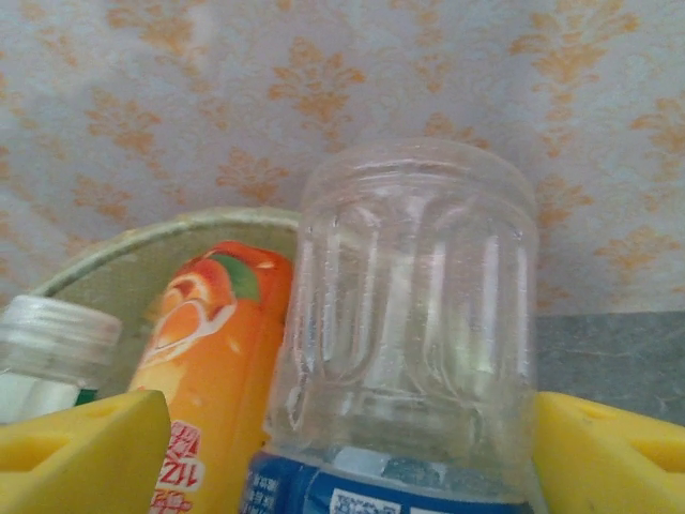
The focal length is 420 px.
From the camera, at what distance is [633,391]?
1.174 ft

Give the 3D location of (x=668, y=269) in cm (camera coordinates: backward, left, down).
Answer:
(-34.7, -26.9, 1.3)

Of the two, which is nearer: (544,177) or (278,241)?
(278,241)

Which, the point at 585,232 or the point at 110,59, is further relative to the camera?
the point at 585,232

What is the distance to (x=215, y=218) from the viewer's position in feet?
0.69

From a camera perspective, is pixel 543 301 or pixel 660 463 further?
pixel 543 301

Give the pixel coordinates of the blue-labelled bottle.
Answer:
[412,321]

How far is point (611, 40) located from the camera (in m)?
0.21

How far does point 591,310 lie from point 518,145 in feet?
0.73

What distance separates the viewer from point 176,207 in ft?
1.16

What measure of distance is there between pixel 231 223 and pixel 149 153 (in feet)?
0.49

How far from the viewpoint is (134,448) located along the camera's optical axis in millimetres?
79

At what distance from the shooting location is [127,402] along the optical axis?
0.08 meters

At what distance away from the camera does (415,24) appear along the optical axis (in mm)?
219

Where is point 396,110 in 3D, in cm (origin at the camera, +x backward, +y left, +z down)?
(-26.1, -3.1, -8.9)

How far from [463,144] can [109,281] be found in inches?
9.01

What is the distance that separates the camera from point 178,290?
0.17 m

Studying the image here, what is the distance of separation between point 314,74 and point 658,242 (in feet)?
0.96
